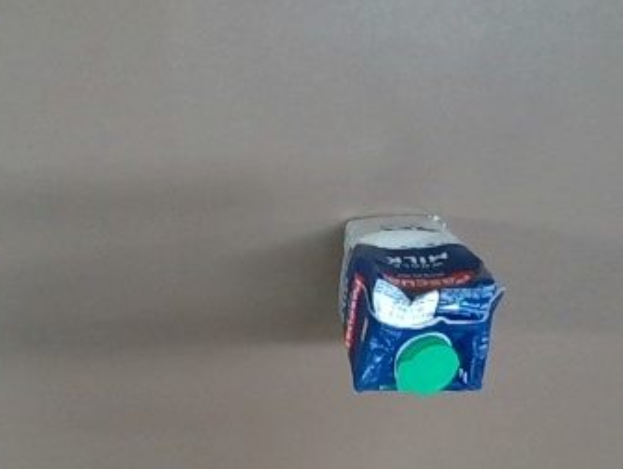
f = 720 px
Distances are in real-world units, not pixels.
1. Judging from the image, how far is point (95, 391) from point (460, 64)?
About 38.5 cm
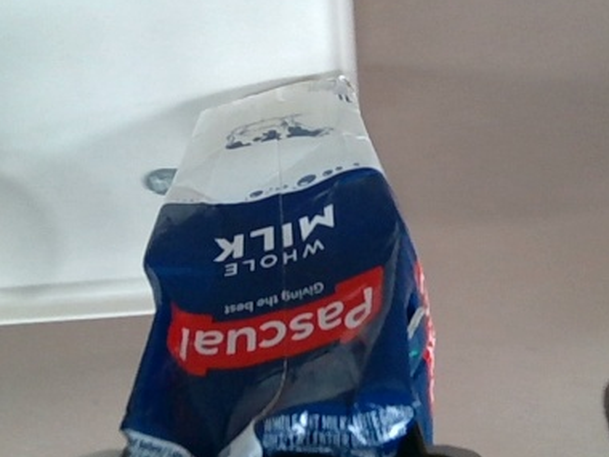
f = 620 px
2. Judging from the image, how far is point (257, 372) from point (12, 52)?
About 24.9 cm
